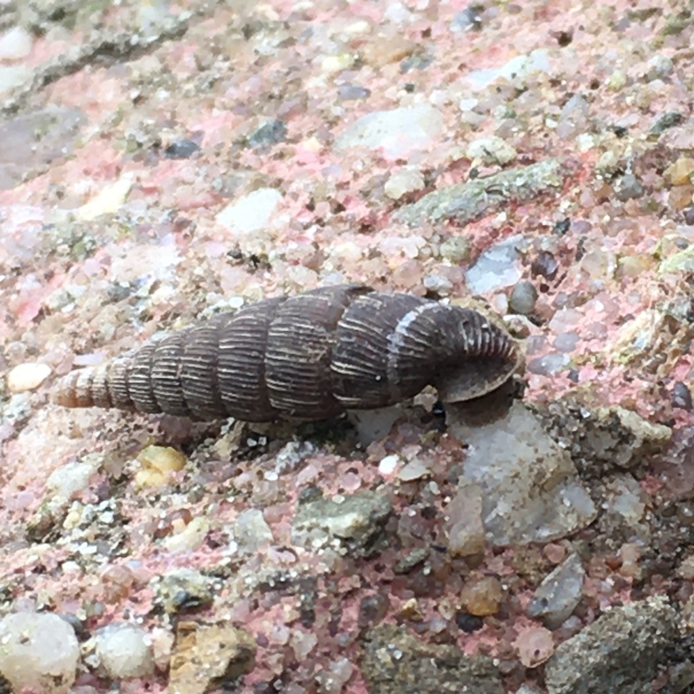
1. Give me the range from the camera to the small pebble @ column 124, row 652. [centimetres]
It's roughly 3.7 cm from the lens.
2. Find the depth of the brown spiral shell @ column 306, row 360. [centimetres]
The depth is 3.9 cm.
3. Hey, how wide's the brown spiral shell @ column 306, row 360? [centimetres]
Somewhere near 0.3 cm.
